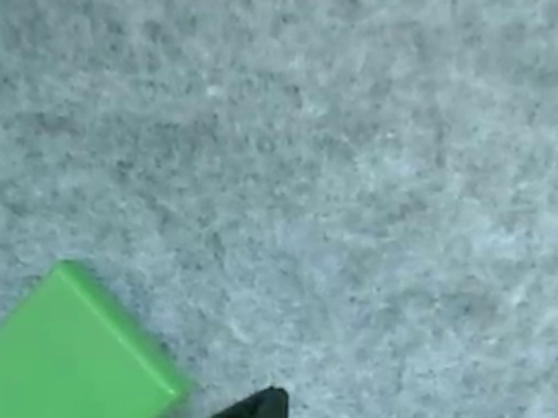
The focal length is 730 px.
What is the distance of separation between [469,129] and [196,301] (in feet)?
0.206

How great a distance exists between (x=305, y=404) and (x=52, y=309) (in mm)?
53

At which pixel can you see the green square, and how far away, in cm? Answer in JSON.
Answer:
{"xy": [69, 378], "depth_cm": 14.2}

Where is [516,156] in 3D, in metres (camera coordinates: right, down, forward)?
(0.044, -0.010, 0.135)

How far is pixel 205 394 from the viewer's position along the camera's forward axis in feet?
0.492

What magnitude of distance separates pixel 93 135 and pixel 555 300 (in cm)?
9.5

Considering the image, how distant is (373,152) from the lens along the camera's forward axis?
0.138 meters

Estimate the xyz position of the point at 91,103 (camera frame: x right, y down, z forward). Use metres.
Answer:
(-0.036, -0.020, 0.146)

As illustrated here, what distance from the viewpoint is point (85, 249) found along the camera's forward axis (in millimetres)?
150

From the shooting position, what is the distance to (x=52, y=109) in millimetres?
147

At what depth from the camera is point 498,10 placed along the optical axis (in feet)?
0.432

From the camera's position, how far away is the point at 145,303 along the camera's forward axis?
150mm

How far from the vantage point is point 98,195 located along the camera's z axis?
148 mm

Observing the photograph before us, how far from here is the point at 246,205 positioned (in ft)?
0.471
